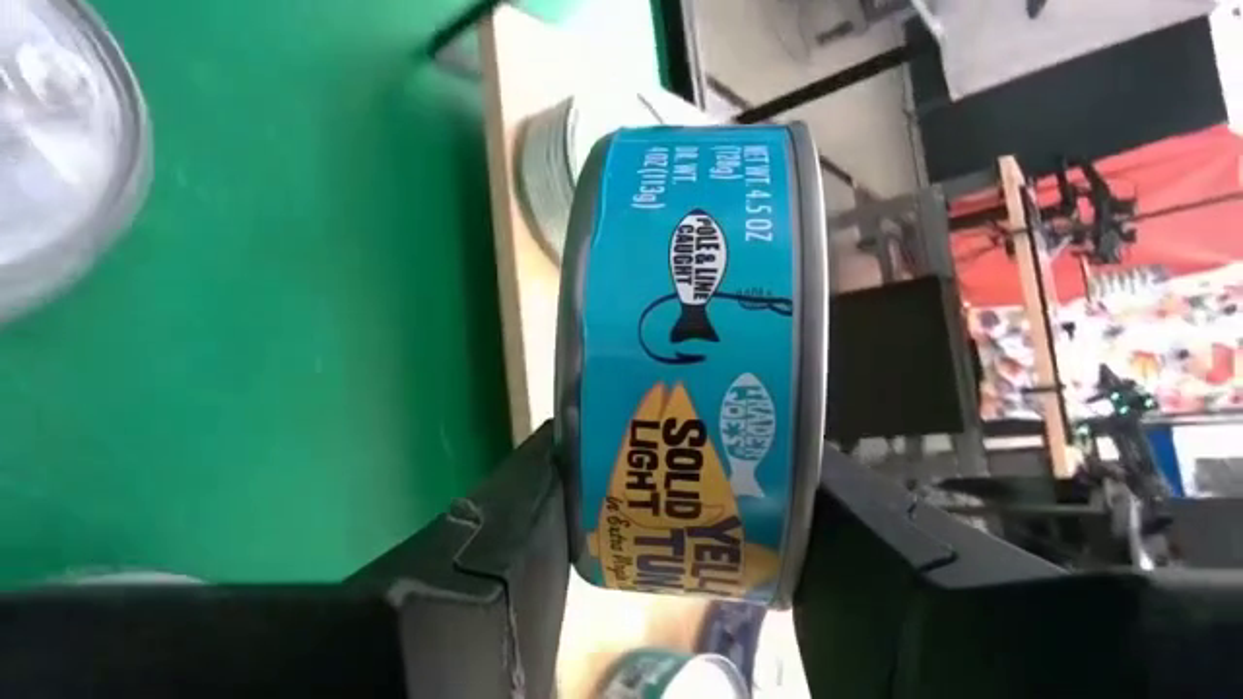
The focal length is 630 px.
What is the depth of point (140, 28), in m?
0.206
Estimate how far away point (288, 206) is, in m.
0.235
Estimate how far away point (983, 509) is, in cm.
281.9
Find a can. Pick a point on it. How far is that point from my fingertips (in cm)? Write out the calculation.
Where the fingertips would meet: at (679, 452), depth ≈ 10.9 cm
Can: at (692, 323), depth ≈ 8.0 cm
Ahead = object depth - fingertip depth = 8.0 - 10.9 = -2.9 cm
Right of the fingertips ≈ -0.1 cm
Down from the fingertips ≈ -2.1 cm
Distance = √(ahead² + right² + down²) = √((-2.9)² + (-0.1)² + (-2.1)²) = 3.6 cm
